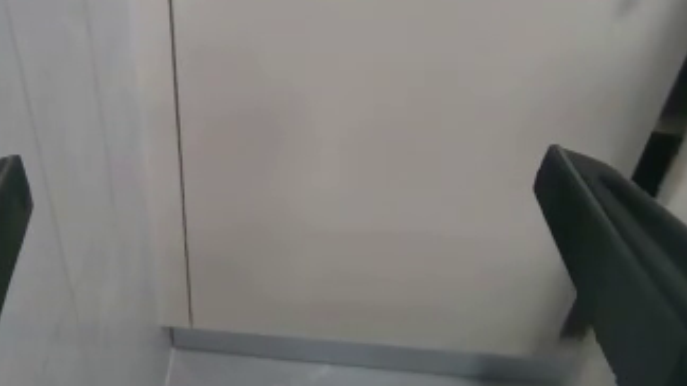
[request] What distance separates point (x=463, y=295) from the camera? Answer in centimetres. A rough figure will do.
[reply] 74 cm
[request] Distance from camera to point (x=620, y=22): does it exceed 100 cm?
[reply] no
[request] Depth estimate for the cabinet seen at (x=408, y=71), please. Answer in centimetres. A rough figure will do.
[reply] 57 cm
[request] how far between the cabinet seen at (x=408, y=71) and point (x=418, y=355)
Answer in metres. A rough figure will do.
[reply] 0.44 m
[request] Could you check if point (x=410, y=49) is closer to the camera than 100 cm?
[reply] yes
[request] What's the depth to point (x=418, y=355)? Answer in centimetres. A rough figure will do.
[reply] 89 cm
